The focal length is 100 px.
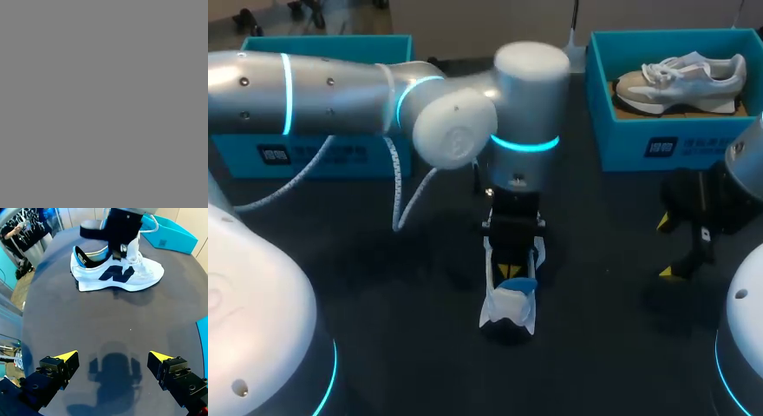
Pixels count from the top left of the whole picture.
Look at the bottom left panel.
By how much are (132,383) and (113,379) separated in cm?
4.9

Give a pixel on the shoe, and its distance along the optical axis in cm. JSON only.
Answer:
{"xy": [116, 272], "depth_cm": 24.3}

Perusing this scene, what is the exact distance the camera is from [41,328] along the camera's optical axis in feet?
0.906

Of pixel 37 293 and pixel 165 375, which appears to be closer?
pixel 165 375

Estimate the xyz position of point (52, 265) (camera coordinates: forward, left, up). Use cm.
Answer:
(39.1, 25.7, 22.3)

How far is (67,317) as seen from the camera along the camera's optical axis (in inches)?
10.97

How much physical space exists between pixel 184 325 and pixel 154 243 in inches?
17.03

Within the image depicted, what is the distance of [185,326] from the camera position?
0.227 metres

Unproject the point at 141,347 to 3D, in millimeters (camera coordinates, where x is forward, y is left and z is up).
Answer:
(226, -94, -91)

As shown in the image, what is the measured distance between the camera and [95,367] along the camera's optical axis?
0.220 meters

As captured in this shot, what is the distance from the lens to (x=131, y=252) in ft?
0.650

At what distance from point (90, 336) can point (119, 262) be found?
0.203 meters

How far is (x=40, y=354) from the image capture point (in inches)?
9.58

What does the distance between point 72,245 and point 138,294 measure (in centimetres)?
46.5

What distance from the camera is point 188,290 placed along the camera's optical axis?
273 mm

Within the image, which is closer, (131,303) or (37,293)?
(131,303)

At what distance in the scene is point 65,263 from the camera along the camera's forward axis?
0.379 m

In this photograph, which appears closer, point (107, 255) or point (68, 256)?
point (107, 255)
